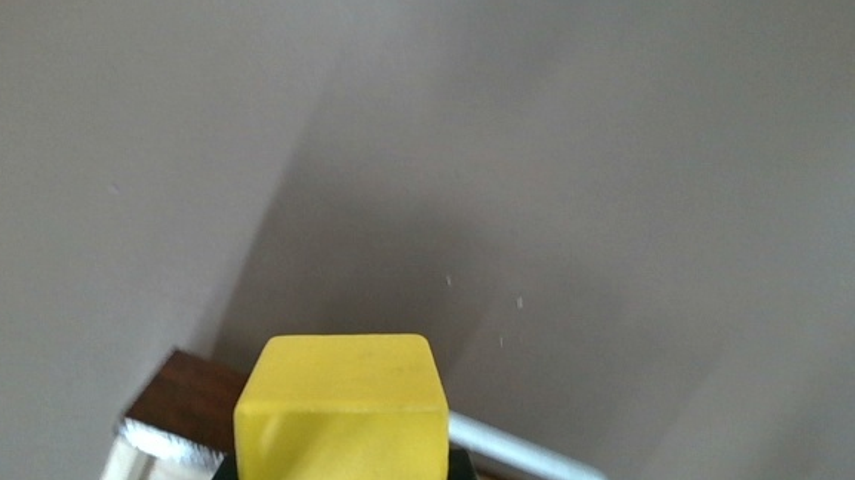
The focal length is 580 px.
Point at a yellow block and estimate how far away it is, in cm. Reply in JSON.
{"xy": [340, 458], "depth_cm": 13.5}
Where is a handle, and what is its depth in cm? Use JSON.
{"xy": [538, 461], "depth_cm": 28.0}
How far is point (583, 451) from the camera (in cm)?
45.6
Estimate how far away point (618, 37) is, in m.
0.37
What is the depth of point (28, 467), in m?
0.43
